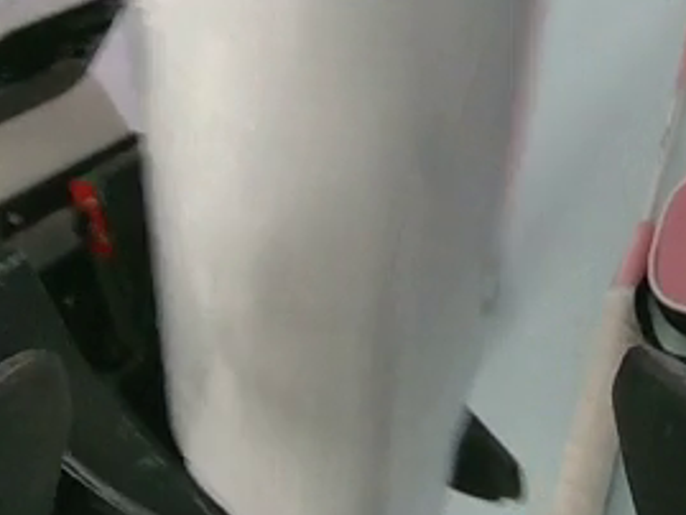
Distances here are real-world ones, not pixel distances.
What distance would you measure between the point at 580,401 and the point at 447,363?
0.353 m

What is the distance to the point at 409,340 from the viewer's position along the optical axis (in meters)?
0.173

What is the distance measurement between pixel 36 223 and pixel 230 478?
7.7cm

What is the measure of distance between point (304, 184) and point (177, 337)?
51 mm

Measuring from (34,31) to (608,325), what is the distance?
38.8 cm

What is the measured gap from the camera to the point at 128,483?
0.683 ft

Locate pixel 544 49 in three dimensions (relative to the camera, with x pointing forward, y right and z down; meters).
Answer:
(0.746, 0.150, -0.156)

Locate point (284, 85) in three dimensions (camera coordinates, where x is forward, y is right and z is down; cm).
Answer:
(14.2, -0.8, -2.5)

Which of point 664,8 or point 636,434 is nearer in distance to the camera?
point 636,434

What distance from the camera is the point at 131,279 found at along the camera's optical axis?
246mm

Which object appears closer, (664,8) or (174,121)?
(174,121)

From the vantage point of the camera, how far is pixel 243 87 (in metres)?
0.145

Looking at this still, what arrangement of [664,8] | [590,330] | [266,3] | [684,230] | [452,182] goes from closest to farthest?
[266,3] → [452,182] → [684,230] → [590,330] → [664,8]

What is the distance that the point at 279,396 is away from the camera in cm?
17.9

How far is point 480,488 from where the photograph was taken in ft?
0.834

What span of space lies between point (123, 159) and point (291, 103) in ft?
0.364

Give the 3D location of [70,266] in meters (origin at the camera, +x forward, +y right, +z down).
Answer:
(0.232, -0.064, 0.002)

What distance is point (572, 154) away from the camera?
654 millimetres

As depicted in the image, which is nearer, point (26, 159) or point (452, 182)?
point (452, 182)

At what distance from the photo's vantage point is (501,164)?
6.53 inches

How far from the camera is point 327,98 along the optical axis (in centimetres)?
14.3

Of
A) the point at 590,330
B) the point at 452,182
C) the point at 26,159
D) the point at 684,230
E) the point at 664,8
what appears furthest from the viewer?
the point at 664,8
